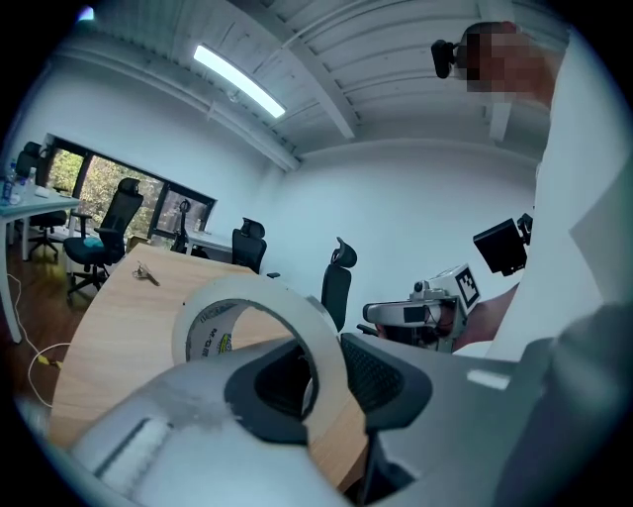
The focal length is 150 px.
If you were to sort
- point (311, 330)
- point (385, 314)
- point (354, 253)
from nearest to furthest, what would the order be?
point (311, 330) → point (385, 314) → point (354, 253)

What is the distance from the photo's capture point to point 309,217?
1.89 meters

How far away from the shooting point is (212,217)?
7.322 ft

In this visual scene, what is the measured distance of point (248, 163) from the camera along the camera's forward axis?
92.78 inches

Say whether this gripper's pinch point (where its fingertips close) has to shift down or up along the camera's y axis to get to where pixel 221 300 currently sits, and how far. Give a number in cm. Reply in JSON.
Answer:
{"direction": "up", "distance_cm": 2.9}

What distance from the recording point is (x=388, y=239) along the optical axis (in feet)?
4.19

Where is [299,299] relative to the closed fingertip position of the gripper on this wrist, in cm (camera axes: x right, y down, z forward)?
(-1.9, -3.2, -3.4)

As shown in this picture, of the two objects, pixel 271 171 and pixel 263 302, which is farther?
pixel 271 171

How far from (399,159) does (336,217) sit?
0.94 metres

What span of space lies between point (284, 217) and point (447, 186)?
6.693ft

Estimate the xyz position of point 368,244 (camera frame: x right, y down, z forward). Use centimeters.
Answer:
(45.4, -13.0, 137.6)

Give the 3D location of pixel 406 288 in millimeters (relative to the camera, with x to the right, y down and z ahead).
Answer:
(704, 252, 1108)

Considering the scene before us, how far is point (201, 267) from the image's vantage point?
2.263 ft

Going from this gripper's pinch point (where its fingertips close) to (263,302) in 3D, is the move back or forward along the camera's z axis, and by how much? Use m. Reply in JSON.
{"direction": "back", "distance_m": 0.035}

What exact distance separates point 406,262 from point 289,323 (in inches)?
51.32

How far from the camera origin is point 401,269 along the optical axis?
1.16m

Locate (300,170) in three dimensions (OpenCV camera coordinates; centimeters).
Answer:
(-33.5, -143.6, 224.7)

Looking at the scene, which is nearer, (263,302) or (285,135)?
(263,302)

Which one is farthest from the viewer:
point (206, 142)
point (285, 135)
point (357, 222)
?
point (285, 135)

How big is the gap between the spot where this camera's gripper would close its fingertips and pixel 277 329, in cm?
45.6

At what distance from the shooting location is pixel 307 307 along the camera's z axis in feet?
0.25

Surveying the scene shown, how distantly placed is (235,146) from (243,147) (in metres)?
0.15

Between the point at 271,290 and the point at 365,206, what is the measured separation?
1571mm

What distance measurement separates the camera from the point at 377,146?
1473mm

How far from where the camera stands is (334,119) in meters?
1.41

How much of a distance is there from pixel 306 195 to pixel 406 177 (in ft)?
4.28
